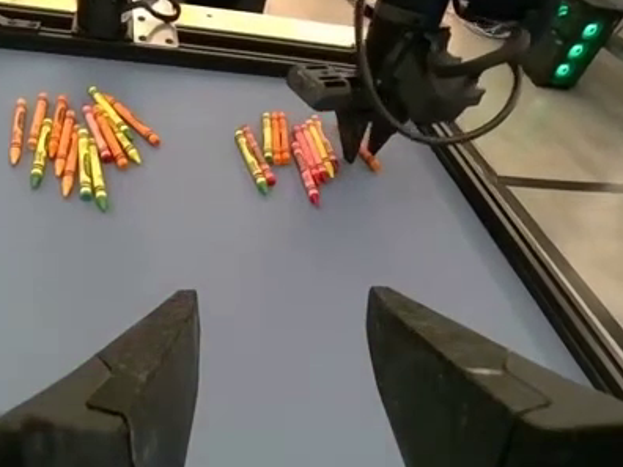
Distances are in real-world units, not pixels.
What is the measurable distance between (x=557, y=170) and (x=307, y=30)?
2.183m

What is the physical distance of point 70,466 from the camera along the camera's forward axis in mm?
40

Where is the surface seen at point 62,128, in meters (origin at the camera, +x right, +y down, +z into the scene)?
(-0.222, -0.094, 0.429)

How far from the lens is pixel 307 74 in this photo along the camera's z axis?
437mm

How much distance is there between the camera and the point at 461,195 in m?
0.543

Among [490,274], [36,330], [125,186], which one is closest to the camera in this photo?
[36,330]

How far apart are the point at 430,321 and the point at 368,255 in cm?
34.6

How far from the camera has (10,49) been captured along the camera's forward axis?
50.7cm

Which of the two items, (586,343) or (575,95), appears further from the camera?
(575,95)

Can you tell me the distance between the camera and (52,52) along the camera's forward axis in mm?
523

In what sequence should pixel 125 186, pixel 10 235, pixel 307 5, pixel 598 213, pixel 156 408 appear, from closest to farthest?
1. pixel 156 408
2. pixel 10 235
3. pixel 125 186
4. pixel 598 213
5. pixel 307 5

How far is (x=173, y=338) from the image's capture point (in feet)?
0.255

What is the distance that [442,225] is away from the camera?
1.625 feet

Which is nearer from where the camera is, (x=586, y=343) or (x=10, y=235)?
(x=10, y=235)

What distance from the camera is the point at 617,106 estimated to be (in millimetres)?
3272

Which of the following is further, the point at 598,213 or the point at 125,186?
the point at 598,213

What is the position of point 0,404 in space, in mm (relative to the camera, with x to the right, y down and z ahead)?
(-170, 94, 258)

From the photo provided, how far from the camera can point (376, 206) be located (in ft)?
1.603

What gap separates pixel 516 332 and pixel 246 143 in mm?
281

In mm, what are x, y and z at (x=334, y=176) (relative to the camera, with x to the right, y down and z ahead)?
(20, -55, 503)

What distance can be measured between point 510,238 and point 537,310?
7.1 centimetres

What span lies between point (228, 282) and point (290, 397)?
0.313 feet

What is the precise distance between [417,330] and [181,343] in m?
0.038
